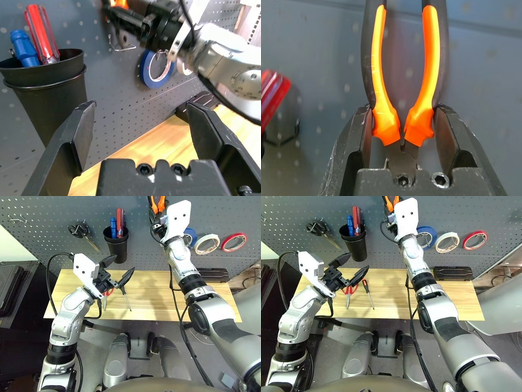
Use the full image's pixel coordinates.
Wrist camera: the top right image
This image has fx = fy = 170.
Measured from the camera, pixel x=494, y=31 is 10.7 cm away.
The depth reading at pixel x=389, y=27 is 12.5 cm.
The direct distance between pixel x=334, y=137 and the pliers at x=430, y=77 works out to 10.5 cm.
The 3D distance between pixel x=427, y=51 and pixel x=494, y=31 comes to 4.3 cm.
